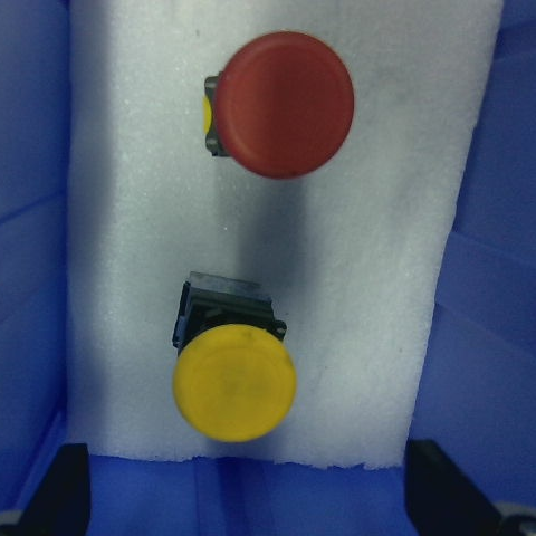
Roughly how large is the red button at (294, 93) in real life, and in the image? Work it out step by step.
Real size ~ 3.8 cm
Endpoints: (232, 156), (335, 53)
Size in pixels = sqrt((335 - 232)**2 + (156 - 53)**2) = 146 px
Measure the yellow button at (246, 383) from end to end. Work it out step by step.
Real size ~ 3.7 cm
Endpoints: (173, 383), (295, 383)
Size in pixels = 295 - 173 = 122 px
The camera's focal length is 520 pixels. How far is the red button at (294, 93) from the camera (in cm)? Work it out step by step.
Depth = focal length * real size / size in pixels = 520 * 3.8 / 146 = 13.5 cm
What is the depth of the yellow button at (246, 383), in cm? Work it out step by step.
Depth = focal length * real size / size in pixels = 520 * 3.7 / 122 = 15.8 cm
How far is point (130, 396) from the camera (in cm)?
24.0
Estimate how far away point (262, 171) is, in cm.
14.3
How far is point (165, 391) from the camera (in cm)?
24.0
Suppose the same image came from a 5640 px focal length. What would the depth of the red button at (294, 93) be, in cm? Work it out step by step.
Depth = focal length * real size / size in pixels = 5640 * 3.8 / 146 = 146.8 cm
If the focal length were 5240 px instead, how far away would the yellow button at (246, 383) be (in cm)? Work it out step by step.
Depth = focal length * real size / size in pixels = 5240 * 3.7 / 122 = 158.9 cm
